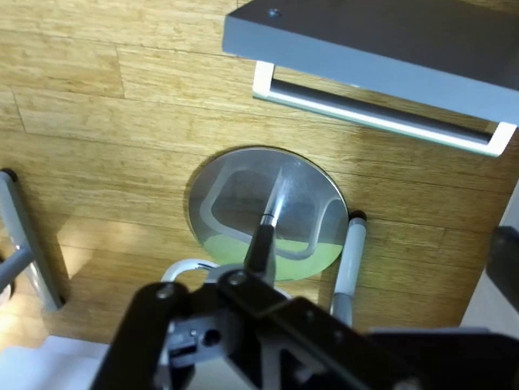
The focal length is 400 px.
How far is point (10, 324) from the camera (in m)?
1.615
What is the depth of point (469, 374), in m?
0.083
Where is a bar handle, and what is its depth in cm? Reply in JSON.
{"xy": [381, 116], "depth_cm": 25.5}
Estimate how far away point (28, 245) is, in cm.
130.2
